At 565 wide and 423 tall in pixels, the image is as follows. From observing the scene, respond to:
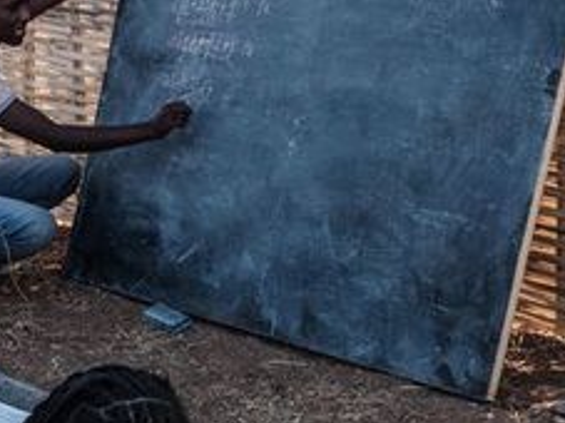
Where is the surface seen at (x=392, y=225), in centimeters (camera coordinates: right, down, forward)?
(40, 5, 551)

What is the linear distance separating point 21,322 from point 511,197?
2188mm

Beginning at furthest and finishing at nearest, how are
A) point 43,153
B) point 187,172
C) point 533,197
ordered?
1. point 43,153
2. point 187,172
3. point 533,197

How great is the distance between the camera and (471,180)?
531 centimetres

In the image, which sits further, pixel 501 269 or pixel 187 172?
pixel 187 172

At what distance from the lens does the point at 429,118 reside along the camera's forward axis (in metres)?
5.43

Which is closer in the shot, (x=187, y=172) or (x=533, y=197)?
(x=533, y=197)

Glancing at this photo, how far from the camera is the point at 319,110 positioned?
574cm

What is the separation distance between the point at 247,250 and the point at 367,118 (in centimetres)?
73

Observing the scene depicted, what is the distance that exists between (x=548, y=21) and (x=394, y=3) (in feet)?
2.13

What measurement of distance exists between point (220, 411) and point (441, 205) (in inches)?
42.3

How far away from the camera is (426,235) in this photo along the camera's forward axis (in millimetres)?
5396

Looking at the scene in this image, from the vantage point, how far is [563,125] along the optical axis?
552 centimetres

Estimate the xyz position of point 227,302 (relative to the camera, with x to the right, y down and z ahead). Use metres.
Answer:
(-0.22, 0.36, 5.97)

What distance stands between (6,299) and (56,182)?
2.00 ft

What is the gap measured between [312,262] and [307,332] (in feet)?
0.87

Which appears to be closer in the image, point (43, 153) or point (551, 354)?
point (551, 354)

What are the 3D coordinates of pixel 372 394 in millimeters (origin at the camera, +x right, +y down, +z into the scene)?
(319, 651, 5340)

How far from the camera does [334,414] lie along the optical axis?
205 inches

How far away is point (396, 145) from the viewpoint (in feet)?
18.1

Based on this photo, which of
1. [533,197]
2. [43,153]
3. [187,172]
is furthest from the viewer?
[43,153]

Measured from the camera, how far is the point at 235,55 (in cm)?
604

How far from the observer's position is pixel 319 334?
5671 mm
